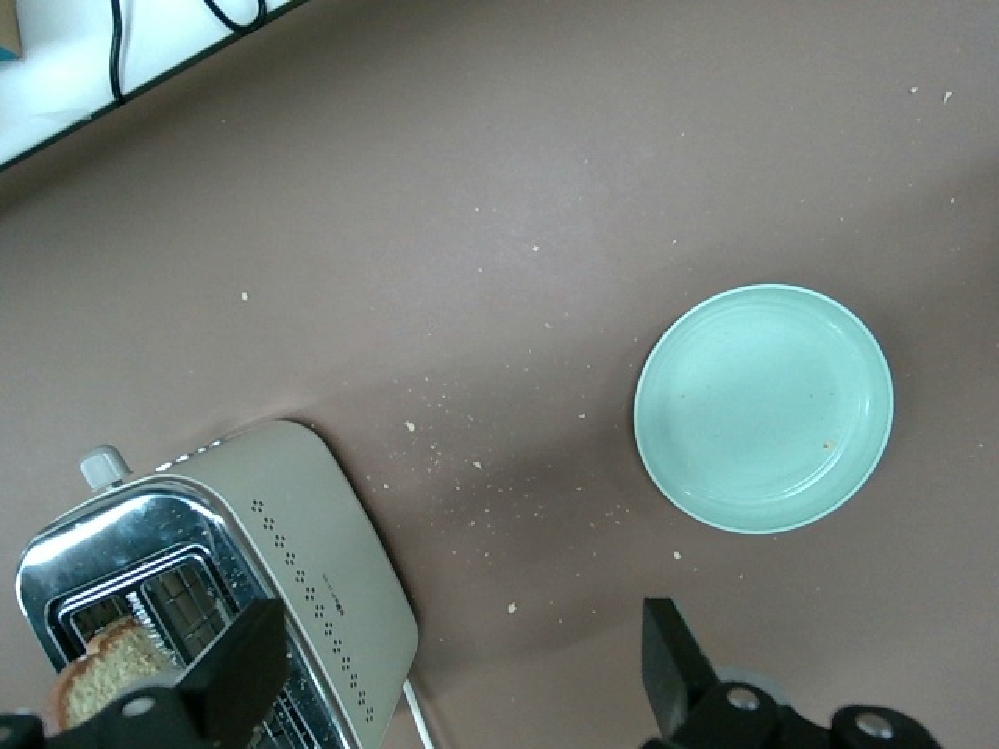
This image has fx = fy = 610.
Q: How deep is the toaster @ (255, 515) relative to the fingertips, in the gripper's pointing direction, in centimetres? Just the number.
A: 20.2
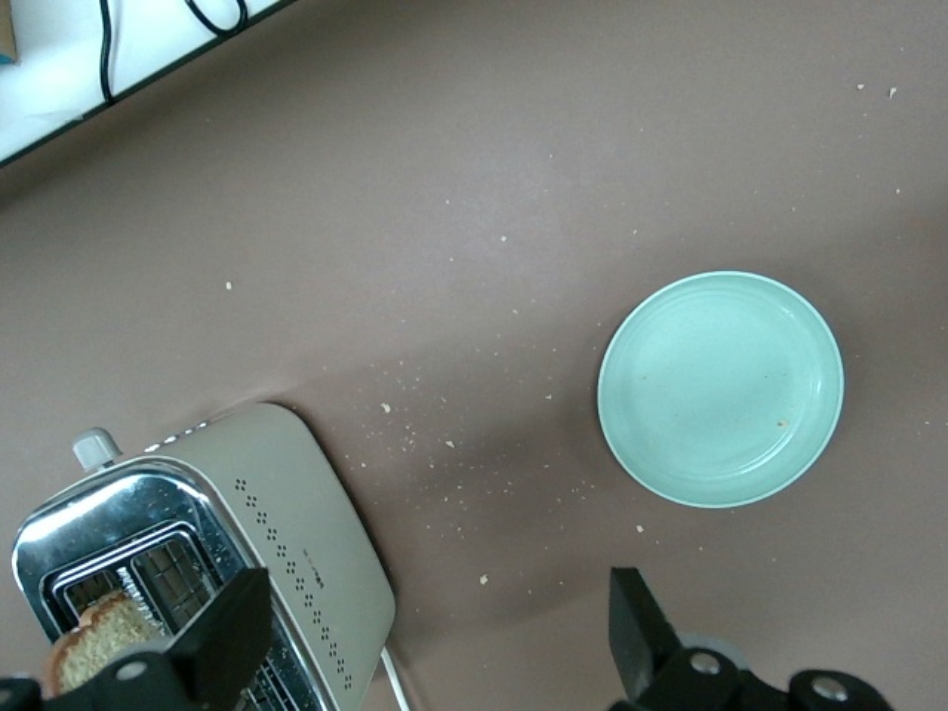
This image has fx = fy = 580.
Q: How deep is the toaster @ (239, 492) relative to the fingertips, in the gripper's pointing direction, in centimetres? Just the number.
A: 20.4
